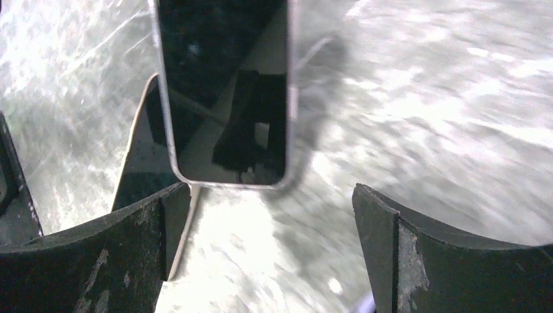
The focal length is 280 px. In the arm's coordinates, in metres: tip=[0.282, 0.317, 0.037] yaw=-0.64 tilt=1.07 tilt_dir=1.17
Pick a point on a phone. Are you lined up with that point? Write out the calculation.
Phone: pixel (222, 40)
Where the gripper would land if lowered vertically: (292, 192)
Gap right in the picture ≈ -0.014 m
Gap up in the picture ≈ 0.074 m
Picture right, in the arm's axes = (cos(yaw), sin(yaw)) = (cos(-0.64), sin(-0.64)) = (0.802, -0.597)
Picture up, in the arm's axes = (-sin(yaw), cos(yaw)) = (0.597, 0.802)
Move = gap right × picture right + gap up × picture up = -0.014 × (0.802, -0.597) + 0.074 × (0.597, 0.802) = (0.033, 0.068) m
New position = tip + move = (0.282, 0.317) + (0.033, 0.068) = (0.315, 0.385) m
Distance to move = √(0.033² + 0.068²) = 0.076 m
Lined up (within 0.02 m)? 0.076 ≥ 0.02, so no
